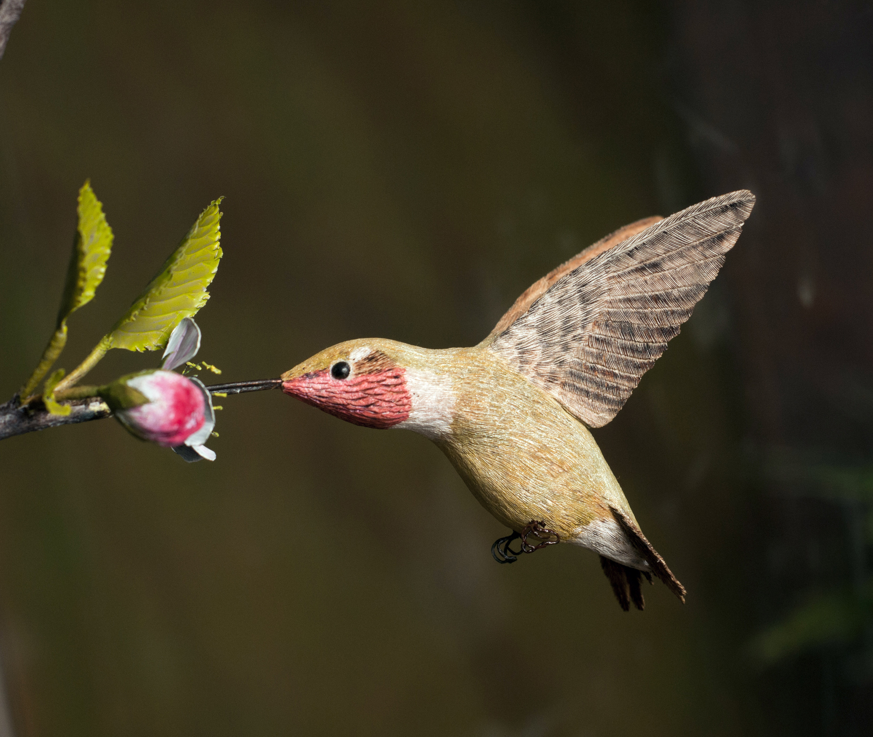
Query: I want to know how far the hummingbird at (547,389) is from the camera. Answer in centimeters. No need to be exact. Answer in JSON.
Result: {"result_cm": 23}
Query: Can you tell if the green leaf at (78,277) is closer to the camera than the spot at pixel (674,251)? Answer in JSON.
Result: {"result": true}
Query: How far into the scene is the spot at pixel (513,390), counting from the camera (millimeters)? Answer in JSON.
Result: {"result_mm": 223}
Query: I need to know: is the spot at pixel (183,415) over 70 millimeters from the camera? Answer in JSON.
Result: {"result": true}
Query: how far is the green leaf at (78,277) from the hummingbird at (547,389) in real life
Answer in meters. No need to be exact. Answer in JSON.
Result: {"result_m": 0.10}
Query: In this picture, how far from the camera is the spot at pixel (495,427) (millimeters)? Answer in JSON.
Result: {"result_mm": 220}
